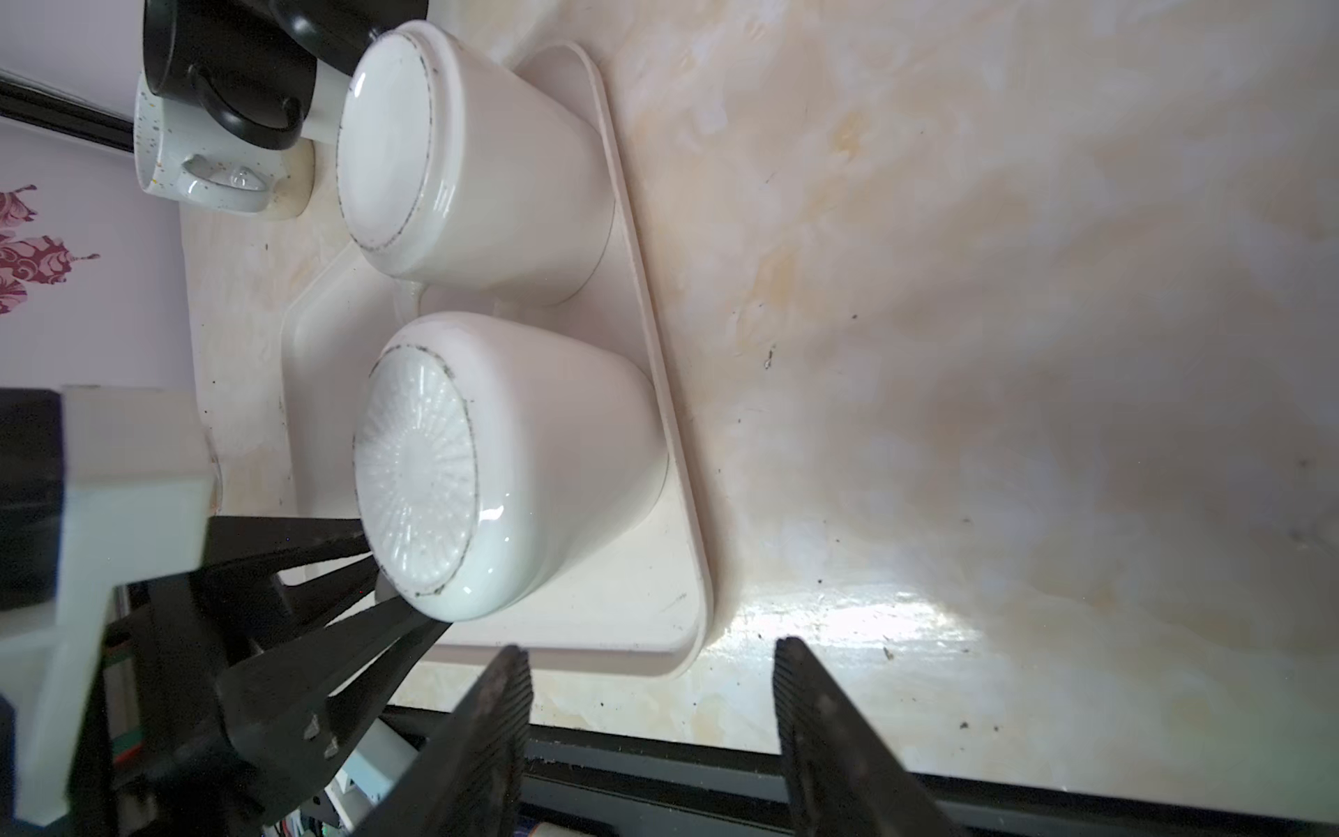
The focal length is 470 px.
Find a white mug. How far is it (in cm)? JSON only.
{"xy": [471, 169], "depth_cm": 15.3}
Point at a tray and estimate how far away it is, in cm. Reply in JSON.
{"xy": [621, 614], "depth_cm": 21.2}
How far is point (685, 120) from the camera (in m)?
0.191
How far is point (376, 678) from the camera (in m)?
0.172
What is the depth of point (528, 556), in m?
0.131
